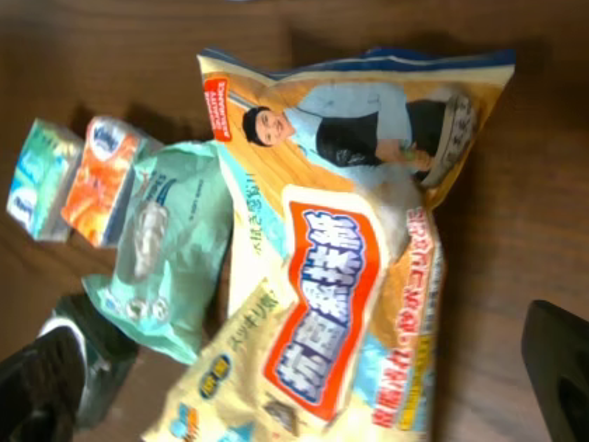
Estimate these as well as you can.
the printed yellow snack packet at (345,132) relative offset (hand frame):
2 cm right, 2 cm up, 9 cm forward
